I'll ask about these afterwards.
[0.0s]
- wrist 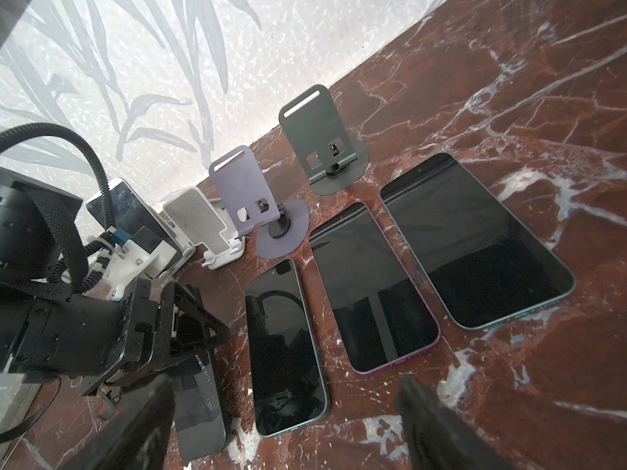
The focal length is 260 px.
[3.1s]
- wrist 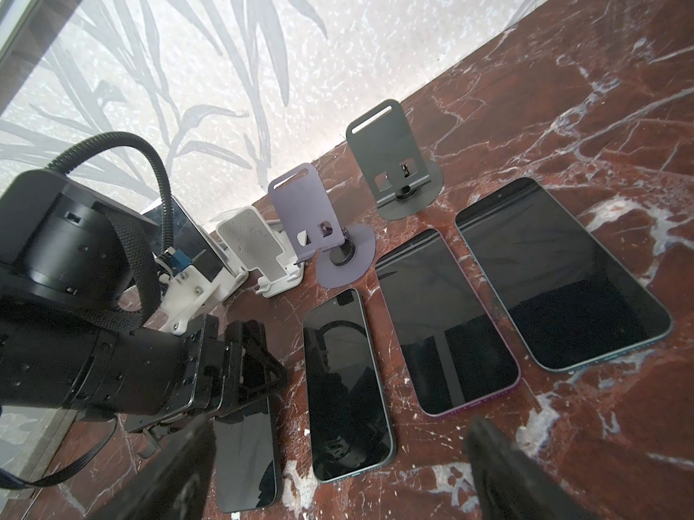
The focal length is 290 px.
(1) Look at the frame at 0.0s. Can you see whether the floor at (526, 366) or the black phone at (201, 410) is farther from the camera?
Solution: Between the floor at (526, 366) and the black phone at (201, 410), the greater distance from the camera belongs to the black phone.
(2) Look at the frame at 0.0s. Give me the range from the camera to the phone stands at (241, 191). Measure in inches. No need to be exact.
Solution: The estimated depth of the phone stands at (241, 191) from the camera is 11 inches.
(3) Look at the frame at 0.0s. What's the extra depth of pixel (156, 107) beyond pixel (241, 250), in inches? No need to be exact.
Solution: Taking pixel (241, 250) as the reference, pixel (156, 107) is farther away by 5 inches.
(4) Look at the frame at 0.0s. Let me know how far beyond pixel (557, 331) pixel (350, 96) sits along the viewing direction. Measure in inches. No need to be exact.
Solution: With pixel (557, 331) set to zero depth, pixel (350, 96) sits at 10 inches.
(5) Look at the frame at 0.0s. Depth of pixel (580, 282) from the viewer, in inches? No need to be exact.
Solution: The distance between the lens and pixel (580, 282) is 7 inches.
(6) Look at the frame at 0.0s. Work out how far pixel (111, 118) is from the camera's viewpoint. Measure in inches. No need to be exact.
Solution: Pixel (111, 118) sits 19 inches from the camera.
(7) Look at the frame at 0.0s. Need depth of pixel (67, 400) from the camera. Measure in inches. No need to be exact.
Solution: Pixel (67, 400) lies at roughly 15 inches from the camera.
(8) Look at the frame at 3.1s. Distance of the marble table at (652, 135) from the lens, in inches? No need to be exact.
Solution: The marble table at (652, 135) appears at a camera distance of 9 inches.
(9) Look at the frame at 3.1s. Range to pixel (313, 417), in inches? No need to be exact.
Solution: The camera depth at pixel (313, 417) is 10 inches.
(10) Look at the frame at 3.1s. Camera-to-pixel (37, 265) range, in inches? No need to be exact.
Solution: The photo places pixel (37, 265) at a depth of 6 inches.
